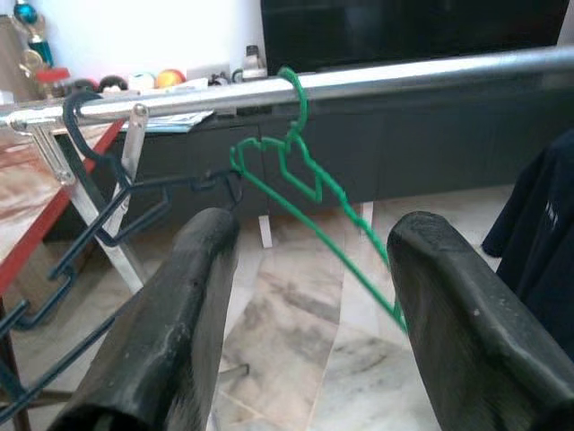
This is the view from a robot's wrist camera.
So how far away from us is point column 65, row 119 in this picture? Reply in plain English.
Maybe 30.4 cm.
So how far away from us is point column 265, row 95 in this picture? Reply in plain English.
Maybe 32.3 cm.
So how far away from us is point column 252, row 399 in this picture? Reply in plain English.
Maybe 90.8 cm.
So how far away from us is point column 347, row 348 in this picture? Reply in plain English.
Maybe 100.2 cm.
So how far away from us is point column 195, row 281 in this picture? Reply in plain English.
Maybe 6.6 cm.
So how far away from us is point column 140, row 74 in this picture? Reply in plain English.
Maybe 123.9 cm.
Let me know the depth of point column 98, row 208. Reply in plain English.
Its depth is about 35.5 cm.
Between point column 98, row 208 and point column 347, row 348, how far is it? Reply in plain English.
roughly 82.7 cm
